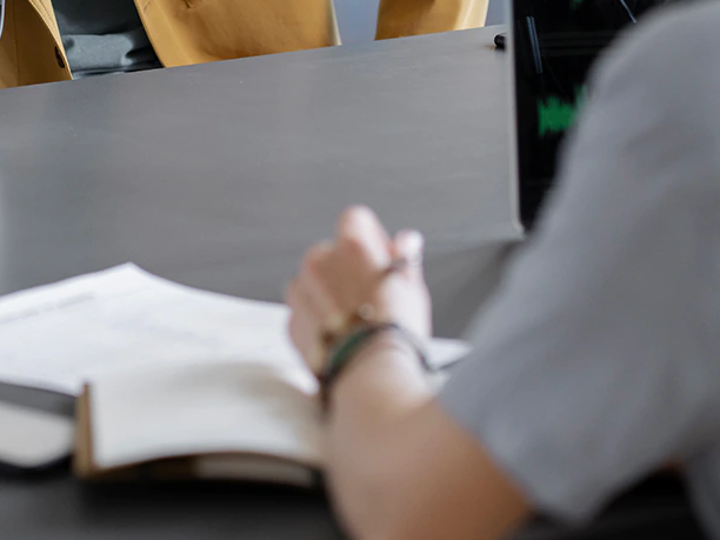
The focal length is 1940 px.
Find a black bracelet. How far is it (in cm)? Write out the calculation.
Pixel: (358, 346)
Edges: (318, 375), (412, 334)
Size in pixels = √((412 - 318)² + (375 - 334)²) = 103 px
Actual size ≈ 5.2 cm
Distance from the camera = focal length × actual size / size in pixels = 1940 × 5.2 / 103 = 97.9 cm
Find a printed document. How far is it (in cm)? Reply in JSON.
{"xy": [106, 334], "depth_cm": 114.1}
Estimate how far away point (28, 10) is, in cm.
216.3
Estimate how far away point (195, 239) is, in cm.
130.8
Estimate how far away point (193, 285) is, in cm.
122.5
